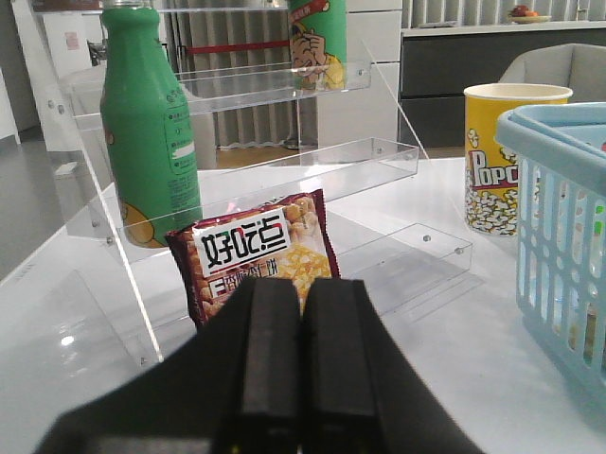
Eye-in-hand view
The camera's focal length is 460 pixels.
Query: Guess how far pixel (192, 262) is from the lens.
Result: 0.342 meters
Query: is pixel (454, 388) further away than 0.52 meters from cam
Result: no
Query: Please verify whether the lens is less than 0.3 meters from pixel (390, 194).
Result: no
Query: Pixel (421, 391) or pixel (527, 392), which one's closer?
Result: pixel (421, 391)
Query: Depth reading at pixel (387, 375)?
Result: 0.079 meters
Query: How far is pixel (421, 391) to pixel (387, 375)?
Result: 0.006 meters
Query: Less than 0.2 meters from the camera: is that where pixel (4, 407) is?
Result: no
